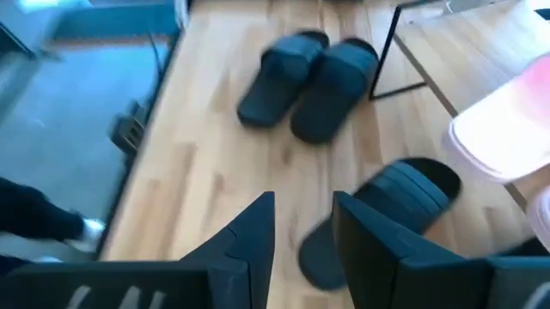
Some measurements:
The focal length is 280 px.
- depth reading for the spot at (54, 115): 151 centimetres
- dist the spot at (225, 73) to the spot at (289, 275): 39 centimetres
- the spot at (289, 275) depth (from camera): 36 centimetres
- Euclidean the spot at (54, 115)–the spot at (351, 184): 175 centimetres
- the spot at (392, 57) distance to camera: 54 centimetres
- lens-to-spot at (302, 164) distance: 44 centimetres
